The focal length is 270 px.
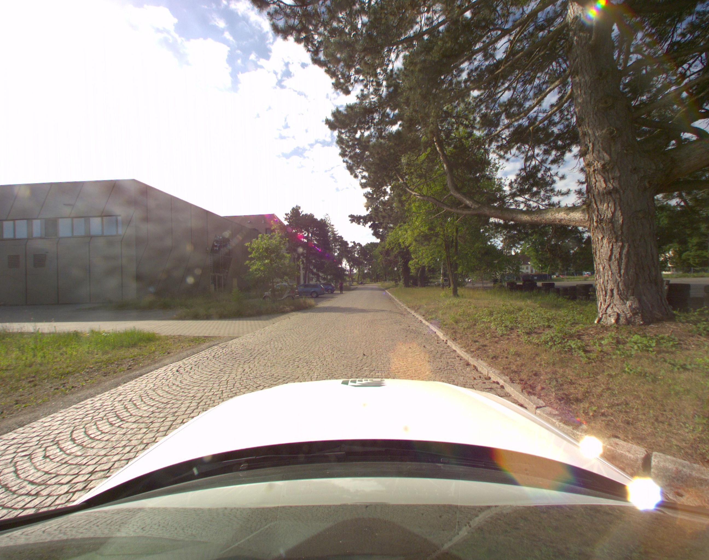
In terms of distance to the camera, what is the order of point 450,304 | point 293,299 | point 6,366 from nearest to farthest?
point 6,366 < point 450,304 < point 293,299

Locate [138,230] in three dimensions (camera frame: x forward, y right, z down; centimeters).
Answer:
(2181, -1819, -385)

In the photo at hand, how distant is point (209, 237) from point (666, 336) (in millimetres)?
35774

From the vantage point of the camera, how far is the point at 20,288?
22088 mm

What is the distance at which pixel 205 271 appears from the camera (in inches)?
1195

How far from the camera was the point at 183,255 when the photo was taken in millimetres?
26973

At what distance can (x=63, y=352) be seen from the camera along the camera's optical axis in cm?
616

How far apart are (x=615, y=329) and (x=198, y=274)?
33038 millimetres

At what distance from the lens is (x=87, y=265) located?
2164 cm

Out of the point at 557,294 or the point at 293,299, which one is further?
the point at 293,299

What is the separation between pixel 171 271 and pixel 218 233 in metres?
9.21

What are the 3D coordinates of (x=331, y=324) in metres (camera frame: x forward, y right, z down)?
(9.43, -0.99, 1.62)

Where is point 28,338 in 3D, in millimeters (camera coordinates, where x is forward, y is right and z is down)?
(7315, -9124, 1647)

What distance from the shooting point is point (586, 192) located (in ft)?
17.8

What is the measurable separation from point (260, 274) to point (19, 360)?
12.0 m

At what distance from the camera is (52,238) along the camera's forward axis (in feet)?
71.6

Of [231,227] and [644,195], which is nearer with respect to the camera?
[644,195]

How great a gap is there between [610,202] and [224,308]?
14.0 metres

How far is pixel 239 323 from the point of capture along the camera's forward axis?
1072 centimetres

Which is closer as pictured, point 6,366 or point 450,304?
point 6,366

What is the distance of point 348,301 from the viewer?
21.0 m

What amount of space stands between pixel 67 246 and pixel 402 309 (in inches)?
1090

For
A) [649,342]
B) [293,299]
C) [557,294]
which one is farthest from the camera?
[293,299]
